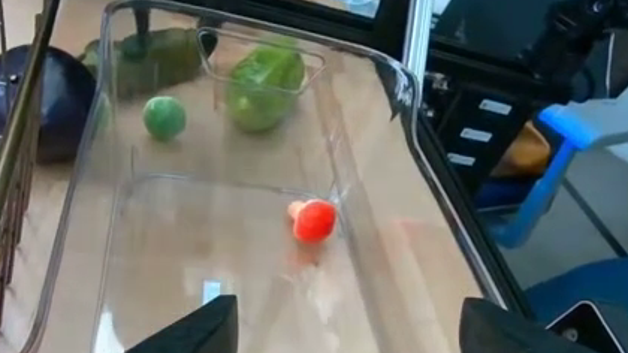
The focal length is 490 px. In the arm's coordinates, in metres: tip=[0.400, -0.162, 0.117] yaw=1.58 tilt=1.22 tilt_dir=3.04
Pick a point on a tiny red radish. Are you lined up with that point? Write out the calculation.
Tiny red radish: pixel (314, 222)
Where the gripper would land if lowered vertically: below the picture
Gap right in the picture ≈ 0.031 m
Gap up in the picture ≈ 0.164 m
Picture right, in the arm's axes = (cos(yaw), sin(yaw)) = (cos(1.58), sin(1.58)) = (-0.009, 1.000)
Picture up, in the arm's axes = (-sin(yaw), cos(yaw)) = (-1.000, -0.009)
Move = gap right × picture right + gap up × picture up = 0.031 × (-0.009, 1.000) + 0.164 × (-1.000, -0.009) = (-0.164, 0.030) m
Target = tip + move = (0.400, -0.162) + (-0.164, 0.030) = (0.236, -0.132) m
Distance to move = √((-0.164)² + 0.030²) = 0.167 m
Lined up (within 0.02 m)? 0.167 ≥ 0.02, so no
